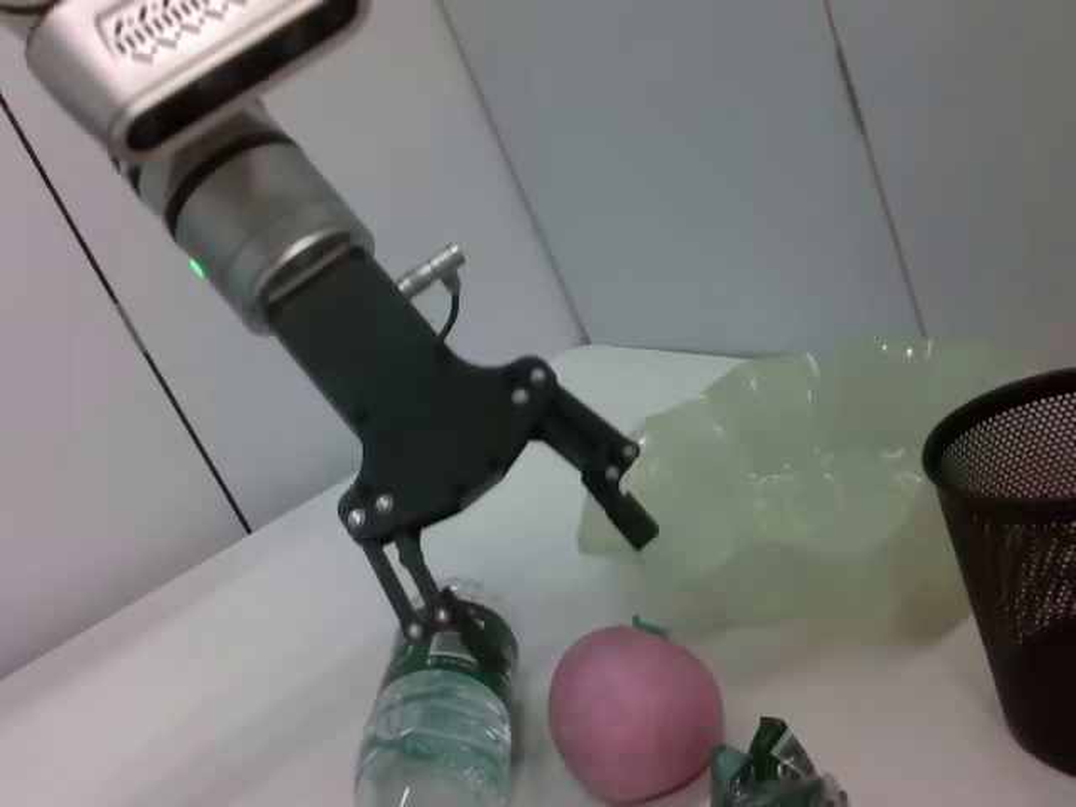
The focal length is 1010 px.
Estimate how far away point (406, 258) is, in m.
0.910
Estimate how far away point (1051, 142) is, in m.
0.478
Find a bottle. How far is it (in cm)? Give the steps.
Position in the image: (434, 748)
Edge pixels: (380, 692), (509, 700)
Apparent span = sqrt((509 - 380)**2 + (700 - 692)**2) = 129 px
Actual span ~ 5.3 cm
Distance from the camera = focal length * actual span / apparent span = 1010 * 5.3 / 129 = 41.5 cm
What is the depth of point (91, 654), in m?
0.747
